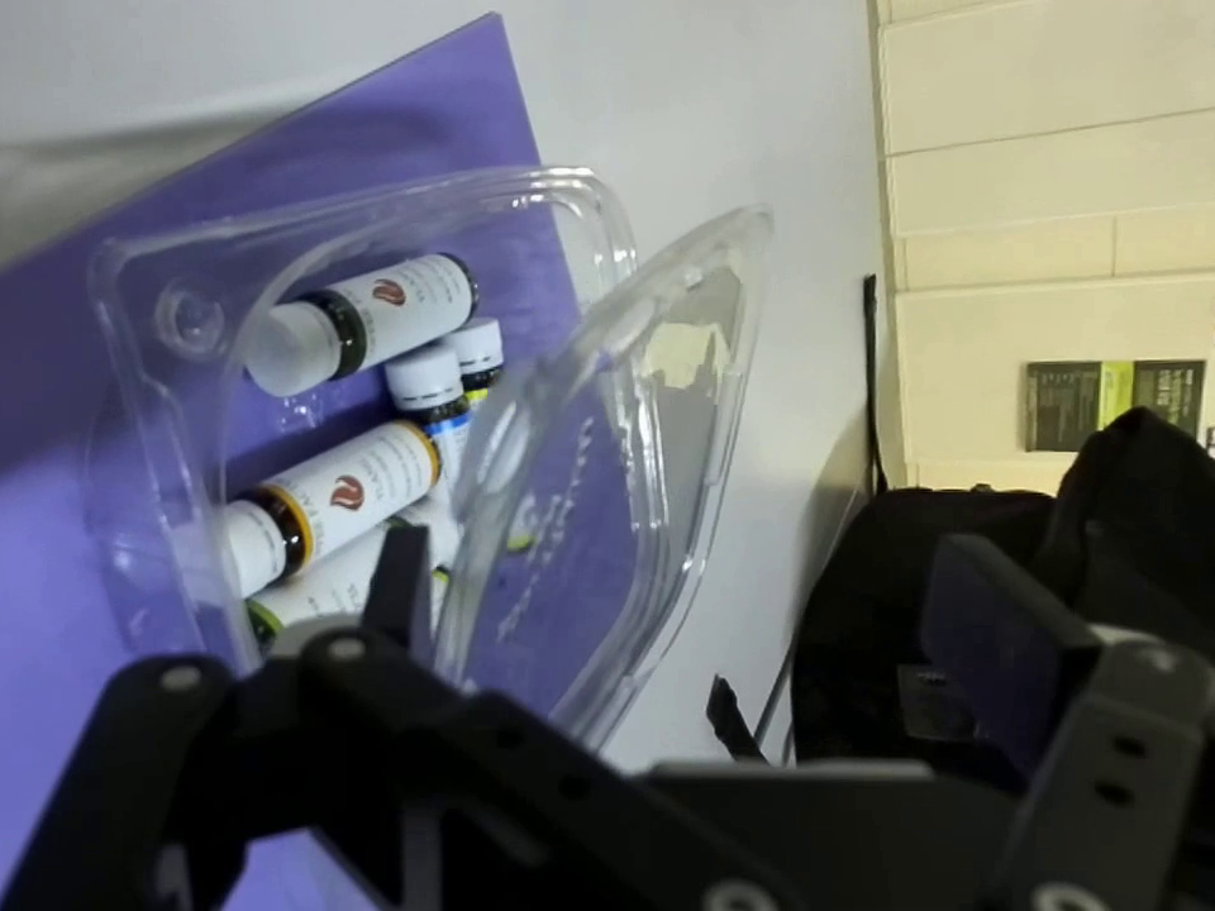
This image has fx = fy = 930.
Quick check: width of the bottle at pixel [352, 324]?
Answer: 2.3 cm.
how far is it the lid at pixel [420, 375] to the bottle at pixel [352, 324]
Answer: 3.8 cm.
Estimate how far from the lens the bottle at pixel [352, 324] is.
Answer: 23.6 cm.
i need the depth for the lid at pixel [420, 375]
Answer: 27.0 cm.
